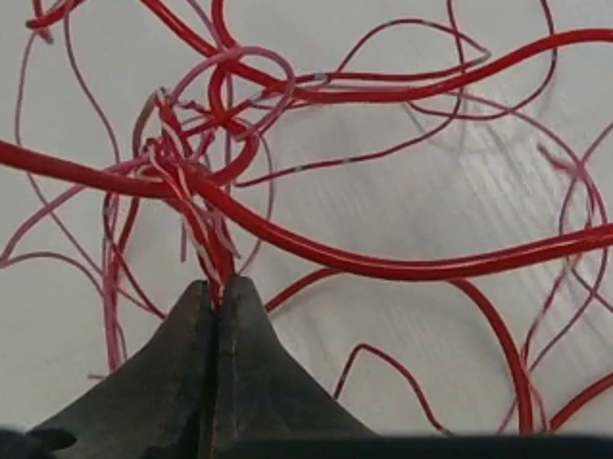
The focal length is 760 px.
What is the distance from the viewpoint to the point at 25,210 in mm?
318

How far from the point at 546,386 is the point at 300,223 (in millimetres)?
98

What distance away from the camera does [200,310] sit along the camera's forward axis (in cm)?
12.1

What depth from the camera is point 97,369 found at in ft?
0.952

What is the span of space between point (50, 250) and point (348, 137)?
13.2 centimetres

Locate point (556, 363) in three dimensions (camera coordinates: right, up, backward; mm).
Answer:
(76, -41, -239)

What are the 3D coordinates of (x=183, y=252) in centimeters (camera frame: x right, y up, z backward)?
(-4.7, -0.9, -28.9)

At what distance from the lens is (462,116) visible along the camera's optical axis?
0.872 feet

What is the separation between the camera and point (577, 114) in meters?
0.254

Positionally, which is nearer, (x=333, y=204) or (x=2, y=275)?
(x=333, y=204)

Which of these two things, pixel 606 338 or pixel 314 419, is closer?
pixel 314 419

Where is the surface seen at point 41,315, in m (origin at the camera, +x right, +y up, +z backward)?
(-0.108, -0.035, -0.304)

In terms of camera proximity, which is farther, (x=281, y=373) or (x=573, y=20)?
(x=573, y=20)

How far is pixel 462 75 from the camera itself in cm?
26.9

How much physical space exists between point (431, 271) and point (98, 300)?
0.429 feet

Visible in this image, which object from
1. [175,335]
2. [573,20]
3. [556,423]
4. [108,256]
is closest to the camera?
[175,335]

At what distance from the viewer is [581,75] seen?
256mm

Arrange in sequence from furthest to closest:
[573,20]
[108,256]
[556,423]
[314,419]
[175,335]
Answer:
[108,256] → [573,20] → [556,423] → [175,335] → [314,419]

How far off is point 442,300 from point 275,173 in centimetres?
7.7

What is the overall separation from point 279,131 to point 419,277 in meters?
0.077

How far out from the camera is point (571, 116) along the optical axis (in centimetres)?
25.4

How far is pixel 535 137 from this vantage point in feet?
0.841

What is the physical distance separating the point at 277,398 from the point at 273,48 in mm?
228
